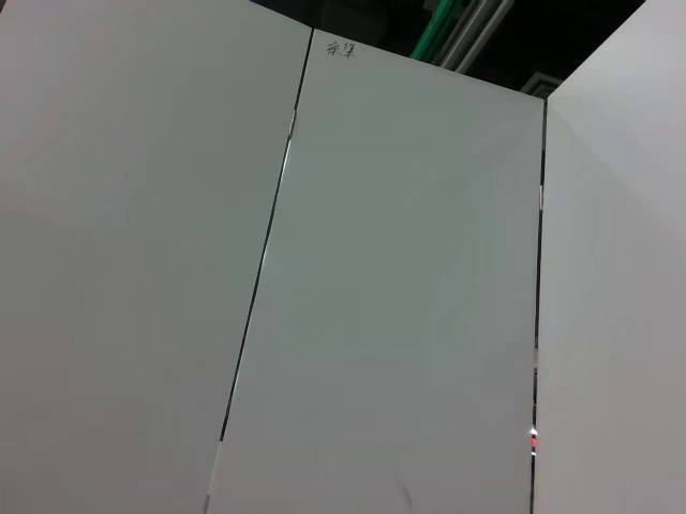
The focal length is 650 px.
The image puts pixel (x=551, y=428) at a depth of 841 millimetres.
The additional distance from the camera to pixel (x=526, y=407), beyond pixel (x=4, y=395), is 188 millimetres.
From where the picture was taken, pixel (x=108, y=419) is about 713 millimetres away.
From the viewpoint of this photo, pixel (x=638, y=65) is 810 millimetres away.
